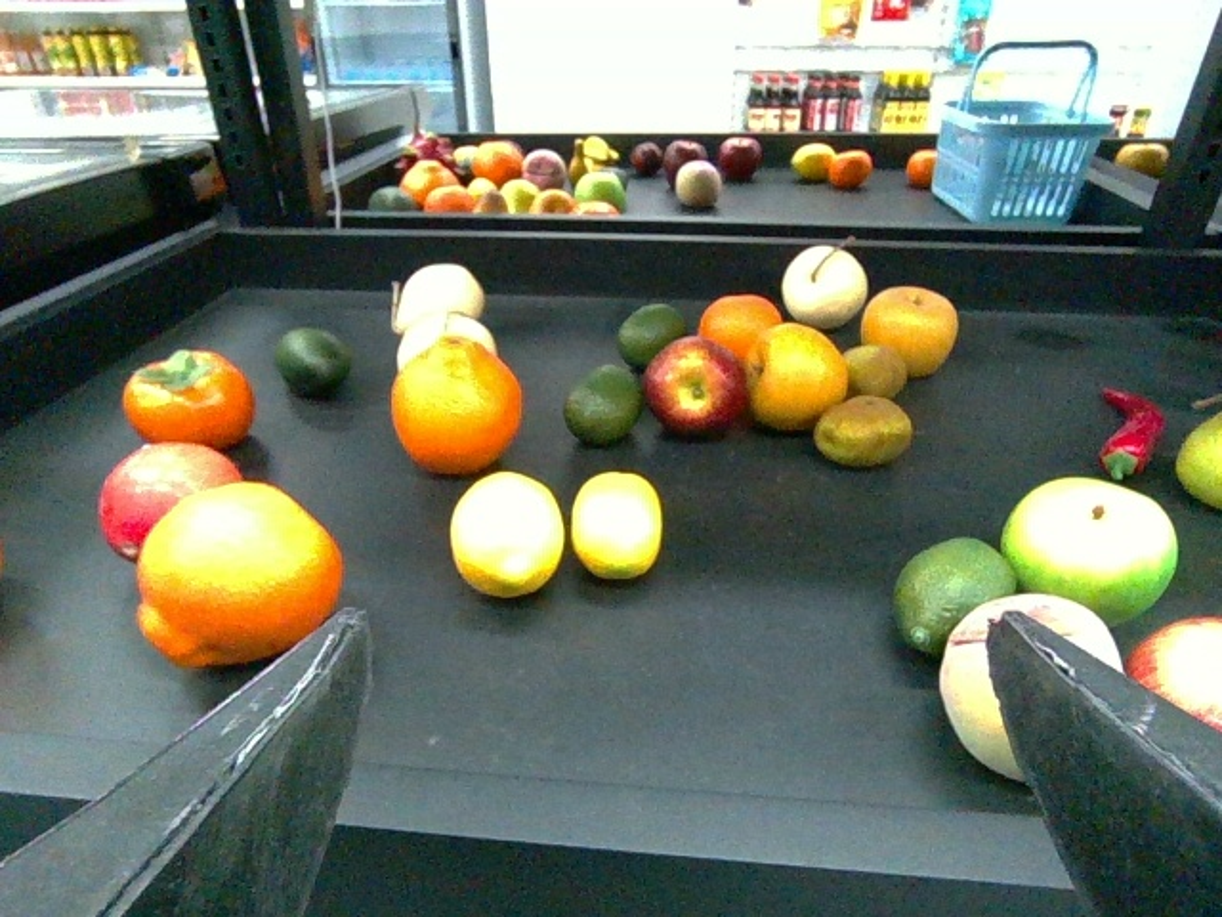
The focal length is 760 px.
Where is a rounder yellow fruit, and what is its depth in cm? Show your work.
Position in the image: (506, 533)
Endpoints: (507, 470), (507, 597)
Apparent size = 597 - 470 = 127 px
Real size ~ 8.1 cm
Depth = focal length * real size / apparent size = 760 * 8.1 / 127 = 48.5 cm
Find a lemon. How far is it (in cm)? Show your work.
Position in the image: (615, 526)
Endpoints: (569, 526), (663, 526)
Apparent size = 663 - 569 = 94 px
Real size ~ 5.9 cm
Depth = focal length * real size / apparent size = 760 * 5.9 / 94 = 47.7 cm
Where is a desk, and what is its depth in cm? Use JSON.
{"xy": [764, 652], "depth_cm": 43.4}
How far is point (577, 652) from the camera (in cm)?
43.3
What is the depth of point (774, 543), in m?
0.525
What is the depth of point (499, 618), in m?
0.455
